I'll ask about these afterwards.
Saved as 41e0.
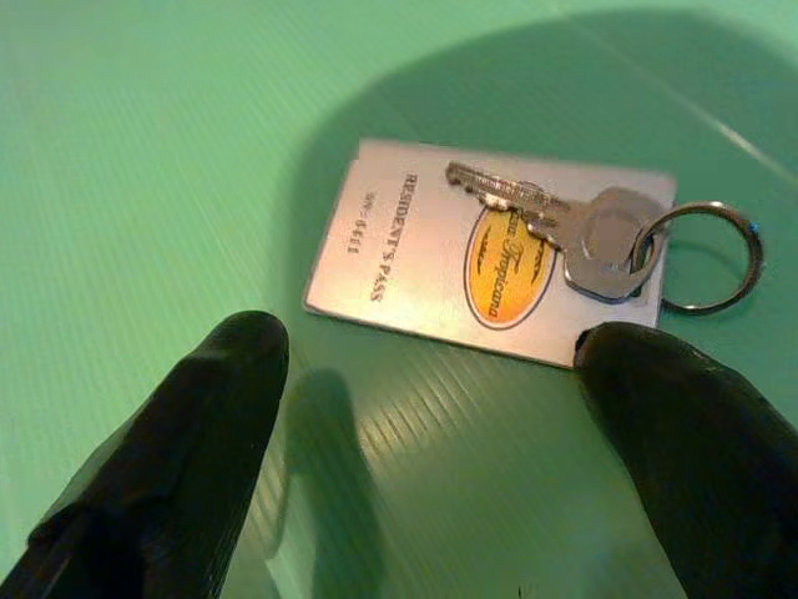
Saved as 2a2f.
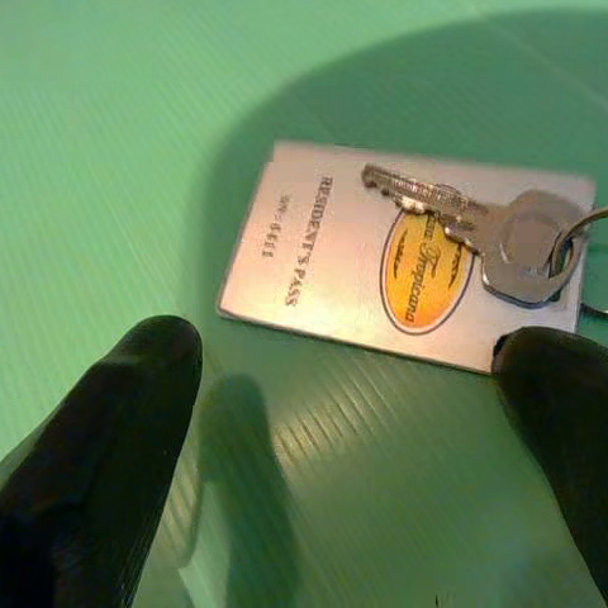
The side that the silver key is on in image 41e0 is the right.
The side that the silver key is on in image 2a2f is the right.
